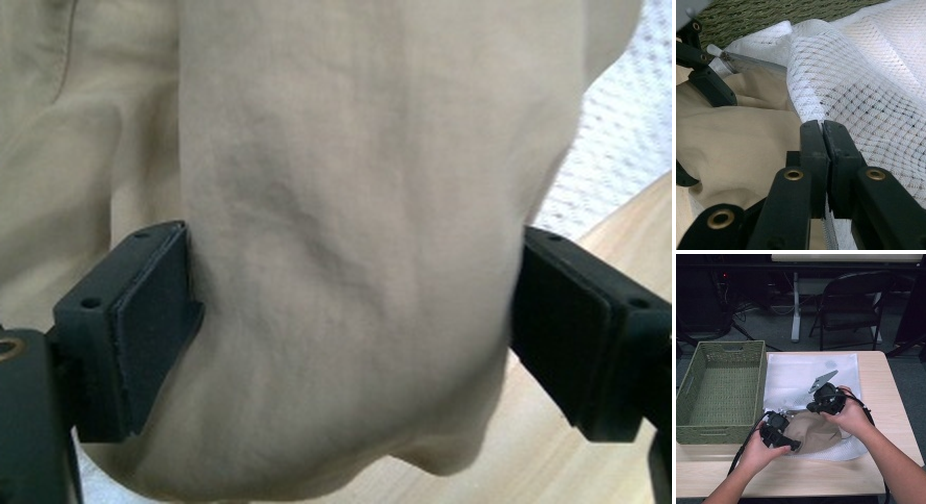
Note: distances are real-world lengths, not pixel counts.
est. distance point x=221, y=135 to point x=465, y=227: 0.04 m
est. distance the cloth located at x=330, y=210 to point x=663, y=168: 0.18 m
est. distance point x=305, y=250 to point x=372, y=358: 0.02 m
